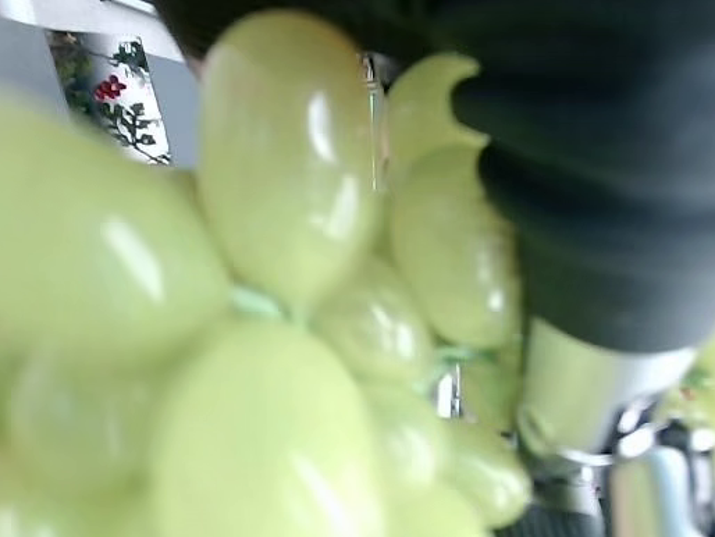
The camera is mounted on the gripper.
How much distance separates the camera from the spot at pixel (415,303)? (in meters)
0.078
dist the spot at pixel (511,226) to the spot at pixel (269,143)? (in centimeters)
4.1
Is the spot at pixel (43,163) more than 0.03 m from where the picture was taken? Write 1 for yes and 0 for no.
1
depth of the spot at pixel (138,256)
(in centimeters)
5.9
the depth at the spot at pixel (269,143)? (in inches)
2.5
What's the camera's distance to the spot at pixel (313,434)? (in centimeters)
6.4
